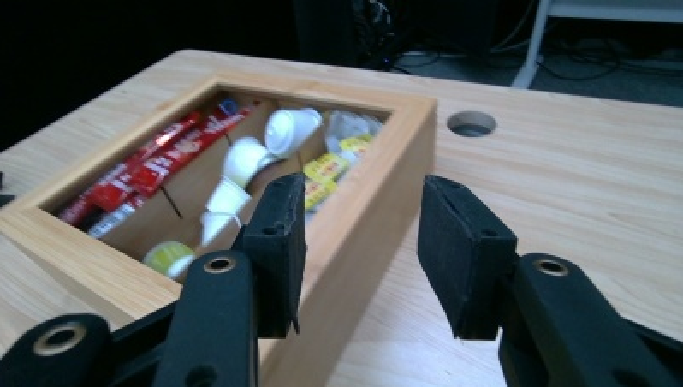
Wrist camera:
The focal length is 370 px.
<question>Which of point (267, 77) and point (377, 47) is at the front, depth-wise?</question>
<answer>Point (267, 77).</answer>
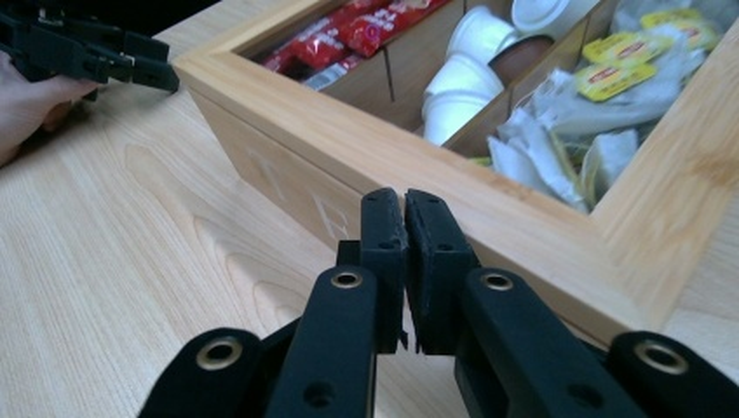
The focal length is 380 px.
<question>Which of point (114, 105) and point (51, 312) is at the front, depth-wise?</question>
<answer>Point (51, 312).</answer>
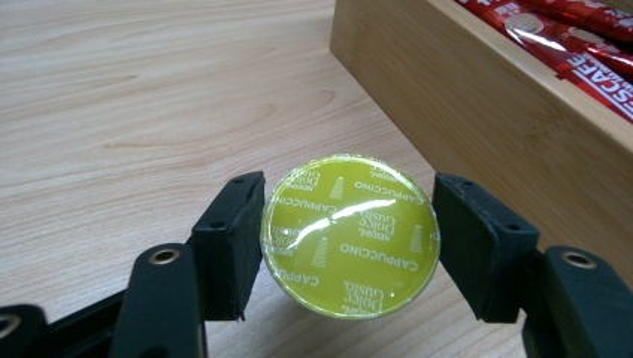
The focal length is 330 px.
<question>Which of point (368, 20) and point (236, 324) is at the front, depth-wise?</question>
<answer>Point (236, 324).</answer>
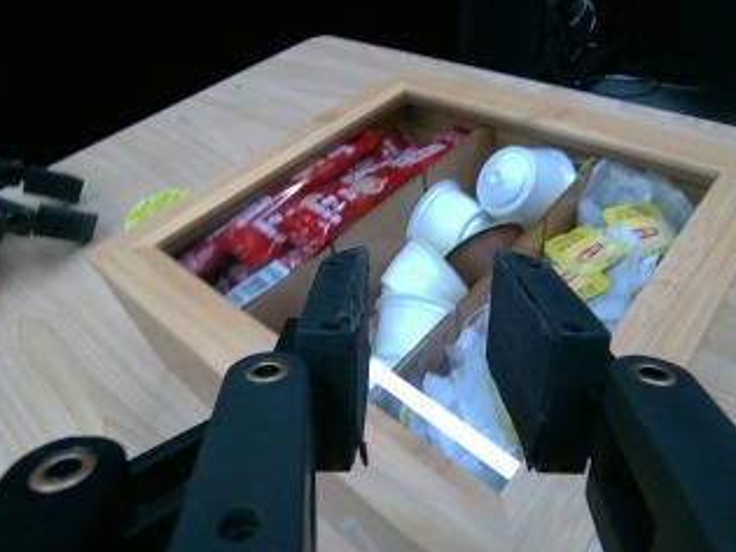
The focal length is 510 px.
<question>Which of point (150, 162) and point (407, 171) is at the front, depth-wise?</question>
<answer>Point (407, 171).</answer>
